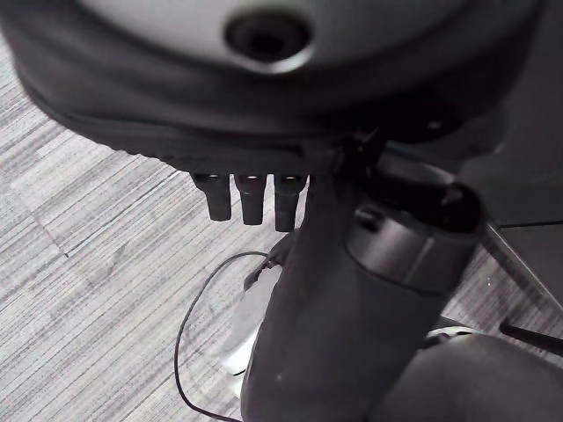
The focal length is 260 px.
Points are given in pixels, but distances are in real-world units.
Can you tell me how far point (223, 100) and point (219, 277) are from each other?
567 millimetres

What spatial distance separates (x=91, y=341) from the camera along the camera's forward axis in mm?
545

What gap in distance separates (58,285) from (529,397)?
724 millimetres

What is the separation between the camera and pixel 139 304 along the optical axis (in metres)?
0.561

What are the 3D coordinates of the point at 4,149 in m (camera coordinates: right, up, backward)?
(-0.612, 0.156, -0.579)

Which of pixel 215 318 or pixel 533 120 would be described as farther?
pixel 215 318

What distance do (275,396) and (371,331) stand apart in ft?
0.182

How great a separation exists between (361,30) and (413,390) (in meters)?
0.123

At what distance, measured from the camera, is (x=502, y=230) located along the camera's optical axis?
366 mm

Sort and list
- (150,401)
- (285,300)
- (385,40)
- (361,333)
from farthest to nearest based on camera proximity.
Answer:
(150,401) > (285,300) > (361,333) > (385,40)

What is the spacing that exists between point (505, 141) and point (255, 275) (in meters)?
0.525

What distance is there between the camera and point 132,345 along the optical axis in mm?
552

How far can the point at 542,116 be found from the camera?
9.9 cm

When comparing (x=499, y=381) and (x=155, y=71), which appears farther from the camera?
(x=499, y=381)

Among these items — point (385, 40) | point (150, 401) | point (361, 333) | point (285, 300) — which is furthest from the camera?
point (150, 401)

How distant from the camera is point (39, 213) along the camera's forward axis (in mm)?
568

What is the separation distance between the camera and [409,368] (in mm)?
111

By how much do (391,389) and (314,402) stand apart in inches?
1.23

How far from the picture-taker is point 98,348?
0.545 meters

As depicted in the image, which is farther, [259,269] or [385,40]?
[259,269]

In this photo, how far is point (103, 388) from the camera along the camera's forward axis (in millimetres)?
537

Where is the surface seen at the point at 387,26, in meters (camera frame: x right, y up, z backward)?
(0.016, 0.028, -0.039)

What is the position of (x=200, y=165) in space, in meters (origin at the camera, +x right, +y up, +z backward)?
(-0.023, 0.016, -0.076)
